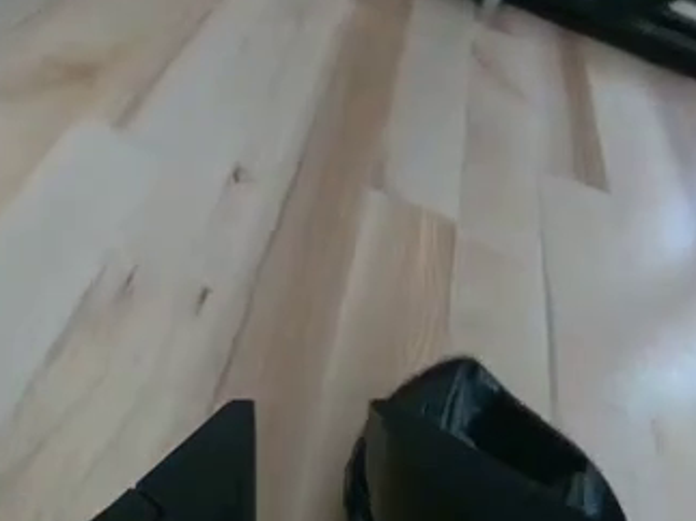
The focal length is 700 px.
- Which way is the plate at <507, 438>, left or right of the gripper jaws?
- right
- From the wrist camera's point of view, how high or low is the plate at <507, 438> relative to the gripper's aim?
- down by 5.7cm
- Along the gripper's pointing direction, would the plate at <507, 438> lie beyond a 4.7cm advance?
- yes
